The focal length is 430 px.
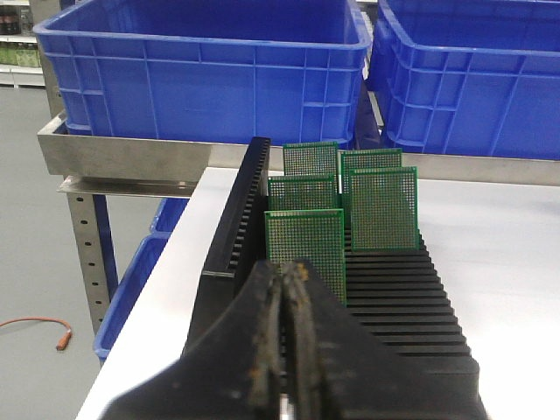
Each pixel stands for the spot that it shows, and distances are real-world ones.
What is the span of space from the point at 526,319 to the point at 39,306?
1.324m

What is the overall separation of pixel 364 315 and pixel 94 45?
43.7cm

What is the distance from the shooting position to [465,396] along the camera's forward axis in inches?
10.95

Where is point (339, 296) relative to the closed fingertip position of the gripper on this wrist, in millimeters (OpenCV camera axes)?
(45, 47, 214)

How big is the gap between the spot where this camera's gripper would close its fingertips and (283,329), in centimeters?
0.6

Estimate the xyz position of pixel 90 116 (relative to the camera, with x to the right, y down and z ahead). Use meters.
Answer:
(-0.253, -0.100, 0.578)

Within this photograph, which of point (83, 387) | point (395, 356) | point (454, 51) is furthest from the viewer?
point (83, 387)

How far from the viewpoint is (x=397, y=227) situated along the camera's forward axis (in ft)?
1.290

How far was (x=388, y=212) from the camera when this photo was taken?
39.1cm

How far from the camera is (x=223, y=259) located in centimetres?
26.7

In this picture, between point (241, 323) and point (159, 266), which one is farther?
point (159, 266)

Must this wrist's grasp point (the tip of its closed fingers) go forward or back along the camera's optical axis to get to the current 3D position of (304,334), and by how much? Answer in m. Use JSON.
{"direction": "back", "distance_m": 0.037}

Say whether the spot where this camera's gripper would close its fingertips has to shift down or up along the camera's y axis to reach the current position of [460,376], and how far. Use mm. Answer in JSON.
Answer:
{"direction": "down", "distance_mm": 84}

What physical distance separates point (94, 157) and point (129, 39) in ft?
0.583

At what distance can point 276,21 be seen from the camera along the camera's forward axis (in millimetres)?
771

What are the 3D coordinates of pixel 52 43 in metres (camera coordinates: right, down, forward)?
(-0.272, -0.178, 0.521)

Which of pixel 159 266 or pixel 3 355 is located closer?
pixel 159 266

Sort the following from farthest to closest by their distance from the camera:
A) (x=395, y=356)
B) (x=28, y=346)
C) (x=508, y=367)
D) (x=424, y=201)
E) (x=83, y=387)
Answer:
(x=28, y=346) → (x=83, y=387) → (x=424, y=201) → (x=508, y=367) → (x=395, y=356)

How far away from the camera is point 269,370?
6.8 centimetres

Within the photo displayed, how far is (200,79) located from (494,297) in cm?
40.5

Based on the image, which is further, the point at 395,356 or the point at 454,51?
the point at 454,51

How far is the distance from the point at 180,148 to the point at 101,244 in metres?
0.335

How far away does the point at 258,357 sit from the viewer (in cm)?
6.8

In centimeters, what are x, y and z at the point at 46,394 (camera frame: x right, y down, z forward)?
(-56.2, 48.6, 104.6)

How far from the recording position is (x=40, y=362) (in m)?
1.123

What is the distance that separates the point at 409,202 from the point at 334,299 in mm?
319

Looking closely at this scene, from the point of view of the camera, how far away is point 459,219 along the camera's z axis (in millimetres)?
508
